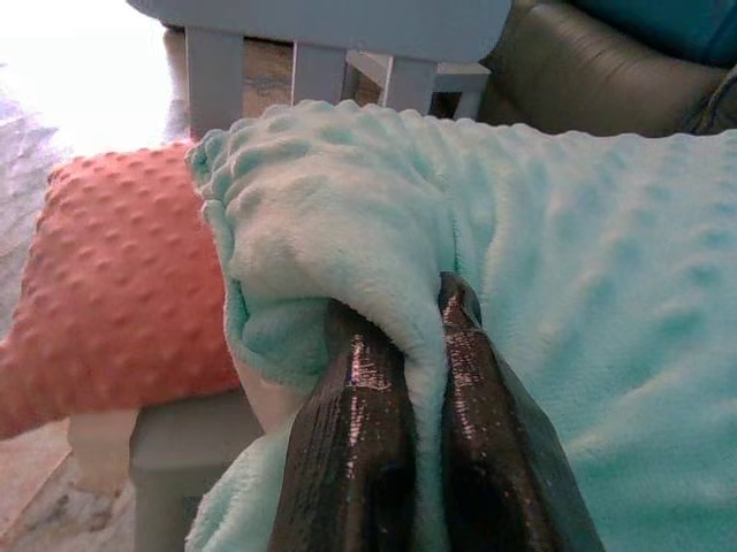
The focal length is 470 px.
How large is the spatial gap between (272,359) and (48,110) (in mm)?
1373

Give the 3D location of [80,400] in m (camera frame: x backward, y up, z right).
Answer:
(-0.268, -0.072, -0.168)

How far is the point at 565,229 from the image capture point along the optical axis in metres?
0.131

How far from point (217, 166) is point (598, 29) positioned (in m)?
0.974

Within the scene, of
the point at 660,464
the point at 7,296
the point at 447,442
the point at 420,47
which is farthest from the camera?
the point at 7,296

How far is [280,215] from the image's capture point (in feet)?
0.316

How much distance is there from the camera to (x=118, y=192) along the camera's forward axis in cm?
33.7

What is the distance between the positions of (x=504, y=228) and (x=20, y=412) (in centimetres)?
29.1

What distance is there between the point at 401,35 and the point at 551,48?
66.7 centimetres

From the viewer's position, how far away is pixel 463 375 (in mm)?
67

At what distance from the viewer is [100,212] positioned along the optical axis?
1.055 feet

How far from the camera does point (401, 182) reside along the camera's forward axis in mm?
113

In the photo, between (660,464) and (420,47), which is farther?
(420,47)

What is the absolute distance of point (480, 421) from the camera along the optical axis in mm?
62

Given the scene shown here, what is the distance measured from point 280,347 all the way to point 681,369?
0.281 ft

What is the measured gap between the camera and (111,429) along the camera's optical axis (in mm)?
284

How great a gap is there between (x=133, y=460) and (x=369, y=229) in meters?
0.273

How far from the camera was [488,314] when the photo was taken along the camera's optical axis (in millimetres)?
108

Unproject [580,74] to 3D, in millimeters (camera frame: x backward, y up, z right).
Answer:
(-879, 377, 388)

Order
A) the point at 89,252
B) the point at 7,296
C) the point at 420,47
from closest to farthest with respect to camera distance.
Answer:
the point at 89,252 → the point at 420,47 → the point at 7,296

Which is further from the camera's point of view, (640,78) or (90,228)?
(640,78)

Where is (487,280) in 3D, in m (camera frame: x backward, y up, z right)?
(-0.114, -0.001, 0.028)

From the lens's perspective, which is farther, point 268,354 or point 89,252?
point 89,252
